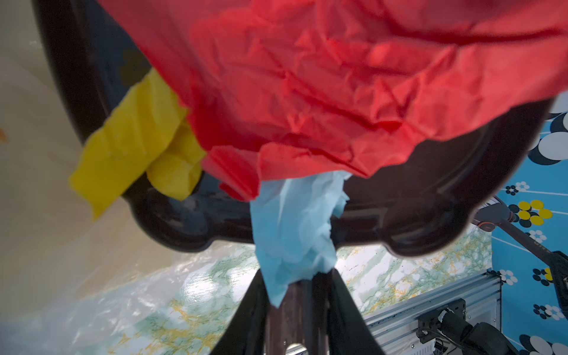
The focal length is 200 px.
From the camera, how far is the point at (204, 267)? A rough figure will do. 36cm
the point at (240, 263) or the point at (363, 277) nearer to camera The point at (240, 263)
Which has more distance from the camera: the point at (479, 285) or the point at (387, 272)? The point at (479, 285)
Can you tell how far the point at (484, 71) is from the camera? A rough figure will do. 4cm
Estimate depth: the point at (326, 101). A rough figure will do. 5cm
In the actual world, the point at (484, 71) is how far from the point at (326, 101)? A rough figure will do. 3cm
